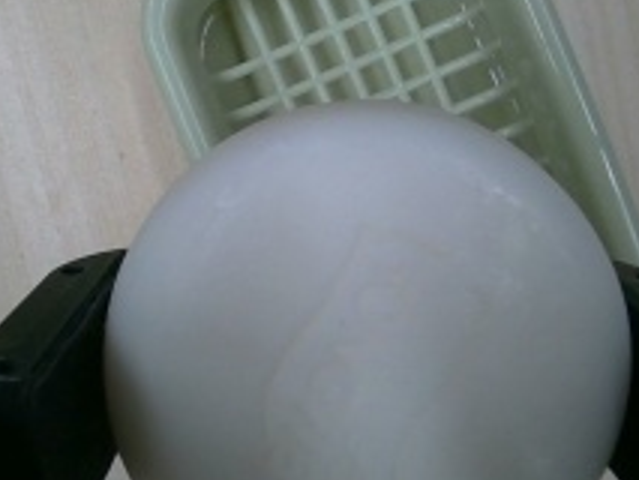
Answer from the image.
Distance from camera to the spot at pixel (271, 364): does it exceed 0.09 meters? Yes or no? no
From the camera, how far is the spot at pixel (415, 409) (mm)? 67 millimeters
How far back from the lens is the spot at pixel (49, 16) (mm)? 173 millimeters
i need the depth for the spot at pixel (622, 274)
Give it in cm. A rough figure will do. 9 centimeters
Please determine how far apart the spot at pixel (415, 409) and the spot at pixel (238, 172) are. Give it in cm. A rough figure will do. 3 centimeters
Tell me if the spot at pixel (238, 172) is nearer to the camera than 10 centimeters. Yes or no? yes
